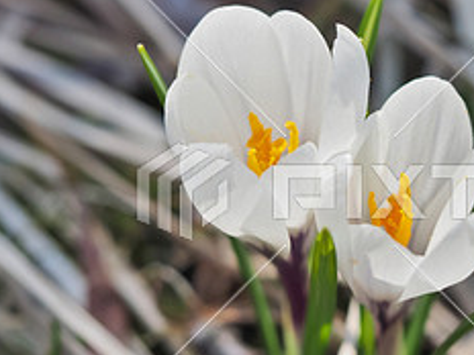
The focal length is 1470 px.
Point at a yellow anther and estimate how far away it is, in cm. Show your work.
Position in the image: (395, 213)
Edge pixels: (399, 243), (401, 176)
Size in pixels = √((401 − 399)² + (243 − 176)²) = 67 px
Real size ≈ 1.4 cm
Depth = focal length × real size / size in pixels = 1470 × 1.4 / 67 = 30.7 cm
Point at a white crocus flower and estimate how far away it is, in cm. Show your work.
Position in the image: (260, 115)
Edge pixels: (221, 229), (295, 13)
Size in pixels = √((295 − 221)² + (229 − 13)²) = 228 px
Real size ≈ 4.9 cm
Depth = focal length × real size / size in pixels = 1470 × 4.9 / 228 = 31.6 cm
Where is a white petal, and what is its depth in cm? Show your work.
Position in the image: (419, 147)
Edge pixels: (411, 247), (425, 78)
Size in pixels = √((425 − 411)² + (247 − 78)²) = 170 px
Real size ≈ 3.6 cm
Depth = focal length × real size / size in pixels = 1470 × 3.6 / 170 = 31.1 cm
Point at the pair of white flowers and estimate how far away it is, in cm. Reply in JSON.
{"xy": [329, 129], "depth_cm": 30.1}
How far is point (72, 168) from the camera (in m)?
0.448
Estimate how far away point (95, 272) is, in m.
0.414
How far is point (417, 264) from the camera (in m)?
0.299
